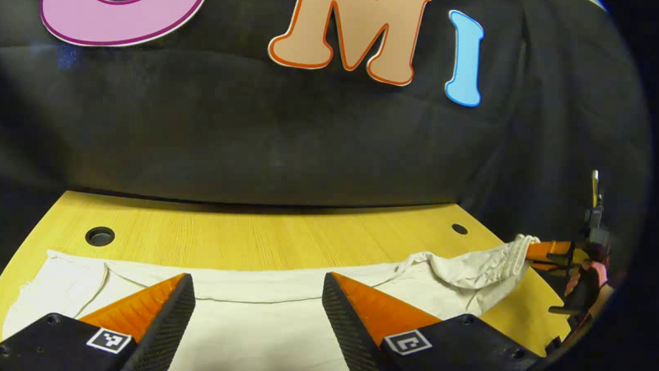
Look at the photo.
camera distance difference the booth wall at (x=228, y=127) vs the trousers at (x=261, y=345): 12 cm.
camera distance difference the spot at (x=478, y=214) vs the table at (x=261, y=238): 48 cm.
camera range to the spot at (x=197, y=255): 37 cm.
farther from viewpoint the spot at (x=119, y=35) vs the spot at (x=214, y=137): The spot at (x=214, y=137).
